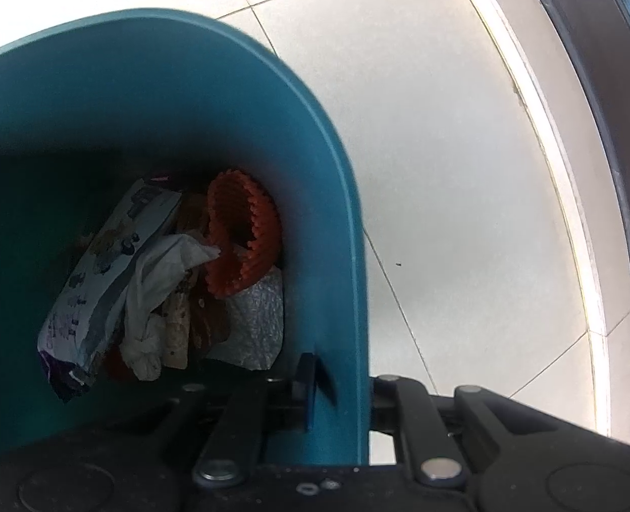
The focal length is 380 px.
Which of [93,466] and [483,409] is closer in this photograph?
[93,466]

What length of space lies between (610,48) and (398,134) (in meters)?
0.272

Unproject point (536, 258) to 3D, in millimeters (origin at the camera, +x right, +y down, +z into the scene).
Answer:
(229, -1, 353)

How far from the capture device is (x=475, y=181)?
0.327 meters

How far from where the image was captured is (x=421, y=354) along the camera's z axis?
1.082 ft

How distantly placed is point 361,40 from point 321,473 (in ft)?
1.051

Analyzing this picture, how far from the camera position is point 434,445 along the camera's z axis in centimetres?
6.6

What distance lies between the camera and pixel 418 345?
328 millimetres

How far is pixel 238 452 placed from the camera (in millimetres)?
64

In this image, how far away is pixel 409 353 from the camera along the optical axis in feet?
1.072

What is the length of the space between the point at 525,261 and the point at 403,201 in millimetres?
153

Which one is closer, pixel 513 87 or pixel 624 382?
pixel 513 87

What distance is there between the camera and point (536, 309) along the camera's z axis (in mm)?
361

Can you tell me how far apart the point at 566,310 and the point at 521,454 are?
40.6cm

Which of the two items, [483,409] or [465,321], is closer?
[483,409]

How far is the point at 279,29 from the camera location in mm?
271

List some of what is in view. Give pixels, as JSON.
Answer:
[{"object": "white-blue printed bag", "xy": [103, 283]}, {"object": "orange ribbed cup", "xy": [245, 232]}]

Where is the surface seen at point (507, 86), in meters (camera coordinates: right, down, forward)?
(0.188, -0.174, 0.325)
